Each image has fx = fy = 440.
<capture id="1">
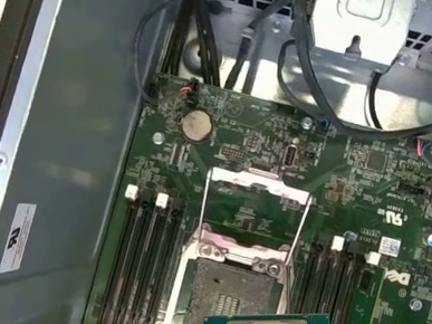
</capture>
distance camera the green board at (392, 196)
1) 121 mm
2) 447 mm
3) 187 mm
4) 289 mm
4) 289 mm

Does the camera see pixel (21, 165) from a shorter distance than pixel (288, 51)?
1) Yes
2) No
1) Yes

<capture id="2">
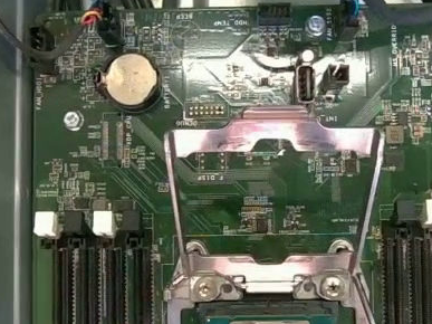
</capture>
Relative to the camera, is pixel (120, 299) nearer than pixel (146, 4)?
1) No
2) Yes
2) Yes

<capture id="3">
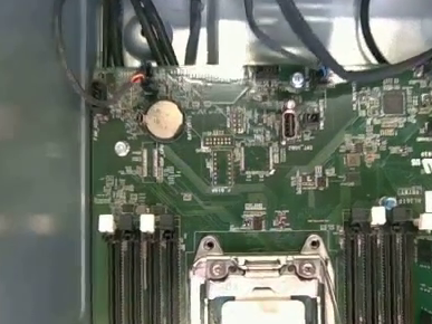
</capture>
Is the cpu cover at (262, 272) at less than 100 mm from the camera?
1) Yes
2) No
2) No

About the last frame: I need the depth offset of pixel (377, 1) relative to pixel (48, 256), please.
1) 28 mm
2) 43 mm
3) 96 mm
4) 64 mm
4) 64 mm

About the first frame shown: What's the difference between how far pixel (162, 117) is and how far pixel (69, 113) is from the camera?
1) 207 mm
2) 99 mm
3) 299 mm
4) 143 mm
2) 99 mm

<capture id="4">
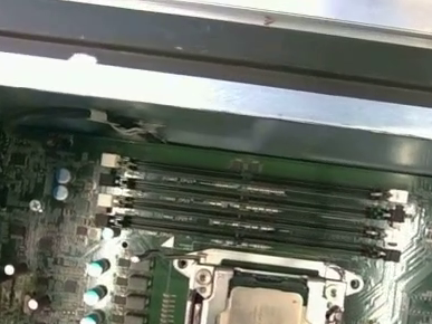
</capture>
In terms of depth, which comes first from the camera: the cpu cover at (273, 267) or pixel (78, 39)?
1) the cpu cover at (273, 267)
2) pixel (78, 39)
2) pixel (78, 39)

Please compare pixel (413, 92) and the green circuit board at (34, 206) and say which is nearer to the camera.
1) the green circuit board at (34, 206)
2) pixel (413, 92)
2) pixel (413, 92)

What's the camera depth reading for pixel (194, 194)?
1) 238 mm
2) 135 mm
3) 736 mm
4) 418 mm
1) 238 mm

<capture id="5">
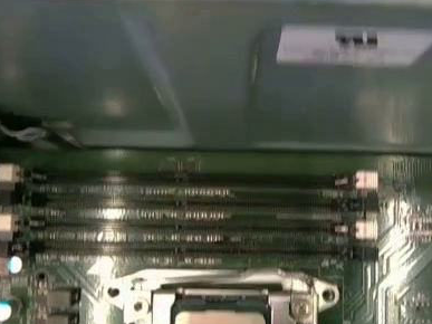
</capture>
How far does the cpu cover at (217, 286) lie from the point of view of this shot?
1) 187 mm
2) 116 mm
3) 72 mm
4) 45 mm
1) 187 mm

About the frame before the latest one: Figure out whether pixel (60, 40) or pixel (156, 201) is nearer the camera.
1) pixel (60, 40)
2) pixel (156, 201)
1) pixel (60, 40)

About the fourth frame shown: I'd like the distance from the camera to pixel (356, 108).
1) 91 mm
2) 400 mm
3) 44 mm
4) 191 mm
1) 91 mm

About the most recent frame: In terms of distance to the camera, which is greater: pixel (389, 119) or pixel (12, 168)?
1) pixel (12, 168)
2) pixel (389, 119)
1) pixel (12, 168)

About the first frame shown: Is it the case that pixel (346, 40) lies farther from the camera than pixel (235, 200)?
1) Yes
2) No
2) No

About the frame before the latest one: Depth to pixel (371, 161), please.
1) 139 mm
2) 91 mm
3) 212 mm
3) 212 mm

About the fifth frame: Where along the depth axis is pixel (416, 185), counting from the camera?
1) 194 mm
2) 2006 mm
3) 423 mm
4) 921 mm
1) 194 mm

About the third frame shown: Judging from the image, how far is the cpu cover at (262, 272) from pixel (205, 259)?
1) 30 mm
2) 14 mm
1) 30 mm

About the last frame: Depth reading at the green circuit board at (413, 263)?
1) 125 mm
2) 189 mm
2) 189 mm

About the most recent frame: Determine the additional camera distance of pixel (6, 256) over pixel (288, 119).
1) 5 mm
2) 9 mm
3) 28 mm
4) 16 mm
3) 28 mm

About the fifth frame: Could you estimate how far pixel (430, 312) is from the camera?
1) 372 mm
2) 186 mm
2) 186 mm

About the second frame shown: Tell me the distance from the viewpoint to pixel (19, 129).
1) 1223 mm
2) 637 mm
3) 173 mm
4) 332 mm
3) 173 mm

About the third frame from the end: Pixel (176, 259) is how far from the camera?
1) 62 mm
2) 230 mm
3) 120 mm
2) 230 mm

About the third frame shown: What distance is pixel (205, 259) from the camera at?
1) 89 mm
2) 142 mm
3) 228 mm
3) 228 mm

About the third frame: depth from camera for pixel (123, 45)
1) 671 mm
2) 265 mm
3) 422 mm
2) 265 mm

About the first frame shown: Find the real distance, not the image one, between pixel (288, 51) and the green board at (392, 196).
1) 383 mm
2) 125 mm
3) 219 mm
2) 125 mm

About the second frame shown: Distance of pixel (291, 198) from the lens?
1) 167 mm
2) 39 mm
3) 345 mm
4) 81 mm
1) 167 mm

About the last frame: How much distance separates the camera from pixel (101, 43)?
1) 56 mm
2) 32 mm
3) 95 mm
3) 95 mm

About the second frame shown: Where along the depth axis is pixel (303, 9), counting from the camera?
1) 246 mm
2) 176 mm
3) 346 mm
2) 176 mm

